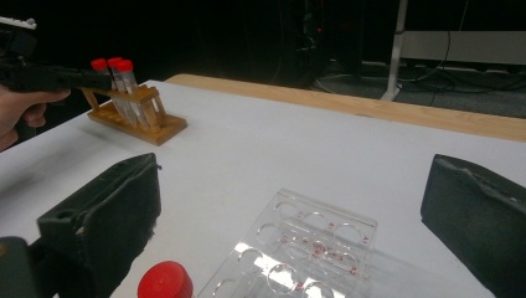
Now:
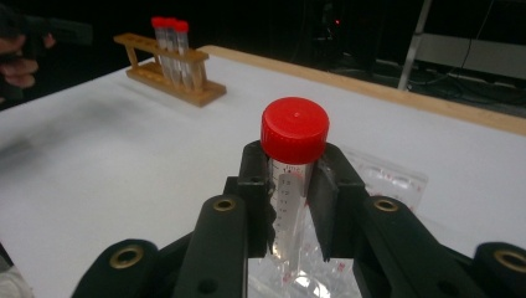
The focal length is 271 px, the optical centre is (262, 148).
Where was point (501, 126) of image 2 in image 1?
[482, 128]
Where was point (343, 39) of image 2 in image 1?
[327, 46]
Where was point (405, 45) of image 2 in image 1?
[388, 44]
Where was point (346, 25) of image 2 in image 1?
[328, 32]
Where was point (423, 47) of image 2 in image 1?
[407, 45]
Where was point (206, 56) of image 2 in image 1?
[156, 92]
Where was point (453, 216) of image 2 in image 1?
[428, 252]
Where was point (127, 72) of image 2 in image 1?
[88, 115]
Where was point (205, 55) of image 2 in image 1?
[153, 91]
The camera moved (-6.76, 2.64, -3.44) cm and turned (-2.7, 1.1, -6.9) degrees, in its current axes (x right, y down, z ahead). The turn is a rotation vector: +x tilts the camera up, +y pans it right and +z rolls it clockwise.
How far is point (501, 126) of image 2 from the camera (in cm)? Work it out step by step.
Same point in image 1: (482, 128)
Lens distortion: small
Corrected for the turn = (482, 128) rotated by (2.7, -1.1, 6.9) degrees = (476, 142)
Shift in x = 476 − 501 = -25 px
Pixels from centre = 476 − 262 = 214 px
Depth = (focal length × move right − pixels from centre × move ahead) / shift = (271 × (-6.76) − 214 × (-3.44)) / (-25) = (-1831.96 − (-736.16)) / (-25) = -1095.8 / (-25) = 43.8 cm
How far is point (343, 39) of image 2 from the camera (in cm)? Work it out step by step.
Same point in image 1: (327, 46)
Lens distortion: small
Corrected for the turn = (327, 46) rotated by (2.7, -1.1, 6.9) degrees = (335, 40)
Shift in x = 335 − 343 = -8 px, too small to triangulate
Depth by eye ≈ 207.1 cm
